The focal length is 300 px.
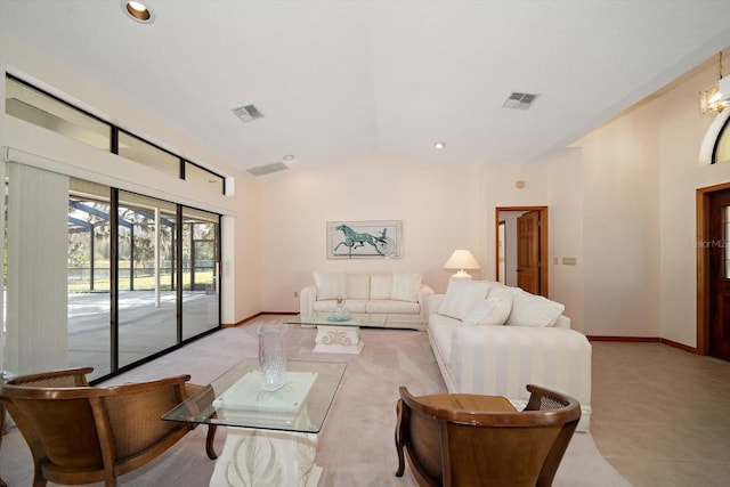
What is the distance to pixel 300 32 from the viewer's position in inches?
96.6

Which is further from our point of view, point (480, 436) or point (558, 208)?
point (558, 208)

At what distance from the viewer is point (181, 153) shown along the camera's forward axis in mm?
3785

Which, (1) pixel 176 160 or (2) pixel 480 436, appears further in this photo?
(1) pixel 176 160

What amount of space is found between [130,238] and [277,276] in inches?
115

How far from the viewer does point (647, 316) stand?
13.8ft

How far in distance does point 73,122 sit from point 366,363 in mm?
3526

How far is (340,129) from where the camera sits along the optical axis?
452 centimetres

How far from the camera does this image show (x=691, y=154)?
3.74m

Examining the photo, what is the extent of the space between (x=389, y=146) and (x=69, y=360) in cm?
495

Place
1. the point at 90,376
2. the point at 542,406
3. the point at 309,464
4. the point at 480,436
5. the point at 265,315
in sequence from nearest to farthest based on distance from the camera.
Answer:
1. the point at 480,436
2. the point at 542,406
3. the point at 309,464
4. the point at 90,376
5. the point at 265,315

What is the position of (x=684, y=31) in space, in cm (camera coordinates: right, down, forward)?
(219, -145, 207)

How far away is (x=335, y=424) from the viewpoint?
2.14 metres

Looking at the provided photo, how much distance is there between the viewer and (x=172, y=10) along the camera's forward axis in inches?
81.9

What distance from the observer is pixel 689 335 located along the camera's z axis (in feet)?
12.4

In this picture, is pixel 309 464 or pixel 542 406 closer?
pixel 542 406

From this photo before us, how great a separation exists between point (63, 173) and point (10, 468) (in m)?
2.02

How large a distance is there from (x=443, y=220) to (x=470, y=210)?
0.53 metres

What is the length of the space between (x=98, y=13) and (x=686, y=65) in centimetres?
436

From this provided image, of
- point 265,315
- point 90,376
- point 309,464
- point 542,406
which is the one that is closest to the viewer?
point 542,406

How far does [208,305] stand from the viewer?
4.71 meters

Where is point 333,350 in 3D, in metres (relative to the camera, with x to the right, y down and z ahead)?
(-0.38, 1.31, 3.68)

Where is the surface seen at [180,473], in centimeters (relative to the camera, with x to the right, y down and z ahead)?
(-101, 127, 167)
